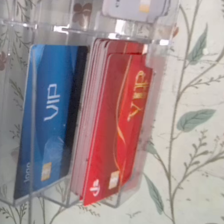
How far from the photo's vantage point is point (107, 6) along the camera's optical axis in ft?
0.52

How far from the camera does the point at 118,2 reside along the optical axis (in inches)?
6.40

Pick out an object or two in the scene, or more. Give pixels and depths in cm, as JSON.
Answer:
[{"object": "thin credit card", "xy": [30, 148], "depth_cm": 16.5}, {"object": "blue VIP card", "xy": [51, 112], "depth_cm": 17.4}]

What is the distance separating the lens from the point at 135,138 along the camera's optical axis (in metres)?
0.20

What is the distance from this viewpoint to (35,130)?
0.540 ft

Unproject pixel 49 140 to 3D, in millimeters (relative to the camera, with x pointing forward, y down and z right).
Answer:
(178, 16, -39)

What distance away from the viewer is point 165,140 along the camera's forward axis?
215mm

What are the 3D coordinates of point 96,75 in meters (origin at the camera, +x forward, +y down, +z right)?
(0.160, -0.018, -0.010)

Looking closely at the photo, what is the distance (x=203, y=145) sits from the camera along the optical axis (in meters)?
0.21

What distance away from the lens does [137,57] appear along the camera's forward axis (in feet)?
0.59

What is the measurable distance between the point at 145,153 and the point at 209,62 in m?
0.07

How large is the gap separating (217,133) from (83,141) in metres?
0.09

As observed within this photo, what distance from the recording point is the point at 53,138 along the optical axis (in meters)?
0.18
